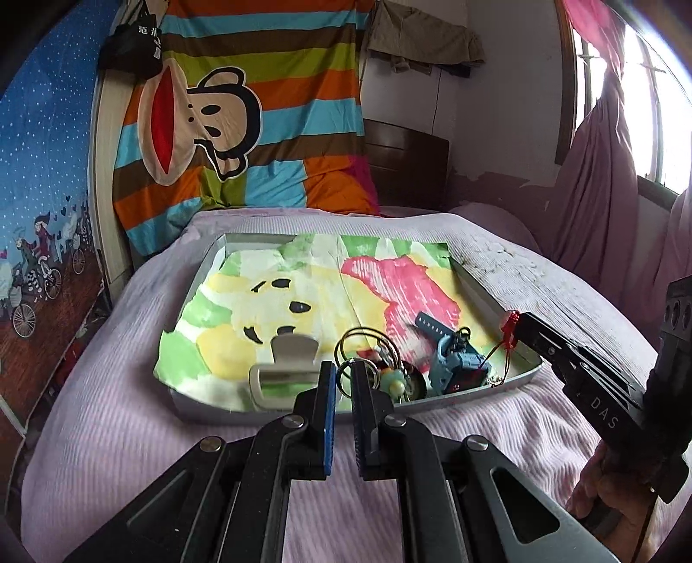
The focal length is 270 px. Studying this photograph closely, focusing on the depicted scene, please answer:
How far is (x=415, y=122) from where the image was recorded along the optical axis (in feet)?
4.501

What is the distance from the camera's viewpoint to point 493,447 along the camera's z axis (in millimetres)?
61

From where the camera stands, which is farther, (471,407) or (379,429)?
(471,407)

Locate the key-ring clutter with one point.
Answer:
[400,381]

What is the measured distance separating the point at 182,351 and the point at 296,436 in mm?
138

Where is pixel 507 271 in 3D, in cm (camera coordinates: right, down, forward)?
(29.1, -5.4, 40.1)

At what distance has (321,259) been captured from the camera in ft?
1.132

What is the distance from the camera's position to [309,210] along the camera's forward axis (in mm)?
1039

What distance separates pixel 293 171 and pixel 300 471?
1260 mm

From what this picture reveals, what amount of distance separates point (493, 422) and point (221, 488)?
0.701ft

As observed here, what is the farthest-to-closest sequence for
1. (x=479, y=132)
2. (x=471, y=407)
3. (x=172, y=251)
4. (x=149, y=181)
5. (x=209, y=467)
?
(x=479, y=132)
(x=149, y=181)
(x=172, y=251)
(x=471, y=407)
(x=209, y=467)

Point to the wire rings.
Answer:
(361, 347)

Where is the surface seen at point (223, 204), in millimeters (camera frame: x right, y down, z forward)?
(-519, -427, 1037)

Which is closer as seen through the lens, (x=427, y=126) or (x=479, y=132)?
(x=479, y=132)

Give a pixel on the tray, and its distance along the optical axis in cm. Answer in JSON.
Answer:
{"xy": [476, 392], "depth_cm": 18.5}

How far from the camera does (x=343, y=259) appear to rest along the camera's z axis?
0.352 meters

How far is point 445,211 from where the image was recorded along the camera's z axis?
1.627 meters

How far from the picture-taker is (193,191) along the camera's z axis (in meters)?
0.933

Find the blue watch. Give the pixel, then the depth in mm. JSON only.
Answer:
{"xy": [450, 355], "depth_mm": 200}

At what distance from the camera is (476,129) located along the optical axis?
125.3 cm
